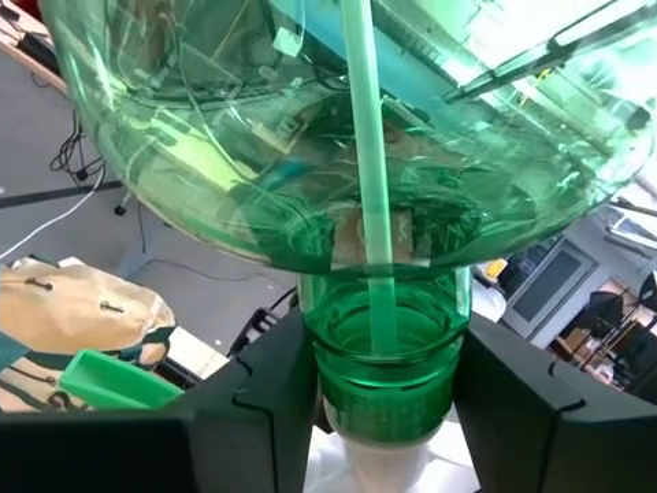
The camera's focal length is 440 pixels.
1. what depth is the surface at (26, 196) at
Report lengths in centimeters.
~243.1 centimeters.
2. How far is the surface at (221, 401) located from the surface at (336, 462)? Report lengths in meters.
~0.060 meters.
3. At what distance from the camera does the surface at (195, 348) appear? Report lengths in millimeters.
~727 millimeters.
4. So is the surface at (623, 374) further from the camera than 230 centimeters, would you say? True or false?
True.
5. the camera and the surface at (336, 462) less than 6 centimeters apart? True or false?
False.
